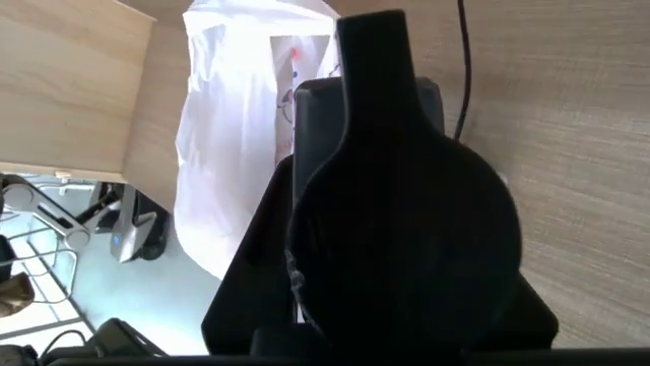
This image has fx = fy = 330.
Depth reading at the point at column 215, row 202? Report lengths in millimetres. ~411 millimetres
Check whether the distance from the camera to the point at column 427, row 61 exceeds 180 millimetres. yes
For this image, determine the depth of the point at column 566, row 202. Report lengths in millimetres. ~238 millimetres
